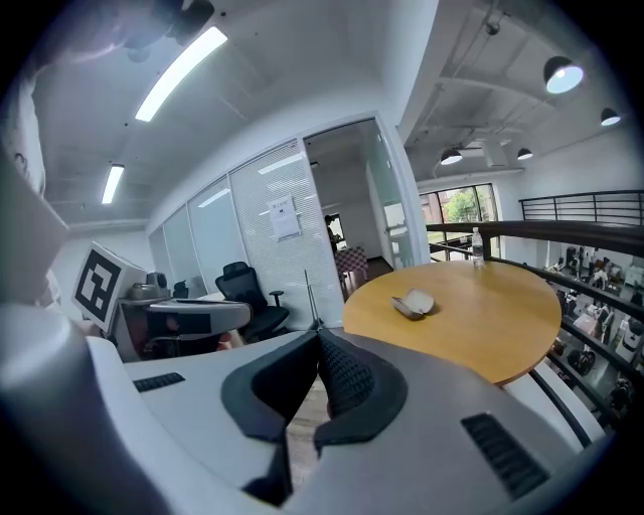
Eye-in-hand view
The 3D distance between the case near [413, 303] and the spot at pixel [260, 123] comes to 247 cm.
The actual distance between the spot at pixel [202, 306] and the spot at pixel [251, 358] is close to 10 cm.
From the viewpoint, the spot at pixel [260, 123] is farther than the spot at pixel [251, 358] by approximately 149 cm.
